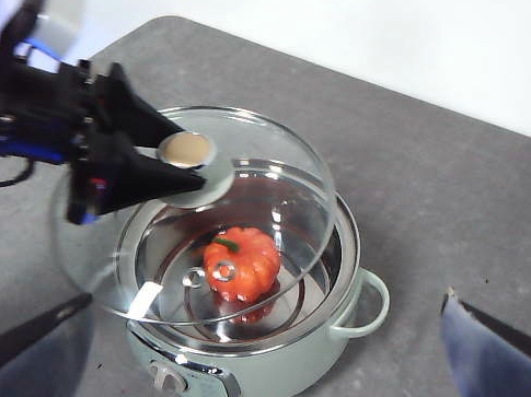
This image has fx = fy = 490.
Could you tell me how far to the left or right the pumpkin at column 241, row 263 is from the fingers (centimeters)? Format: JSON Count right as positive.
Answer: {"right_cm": -2.8}
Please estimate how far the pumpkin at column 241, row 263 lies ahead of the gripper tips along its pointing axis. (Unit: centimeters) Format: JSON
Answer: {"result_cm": 32.7}
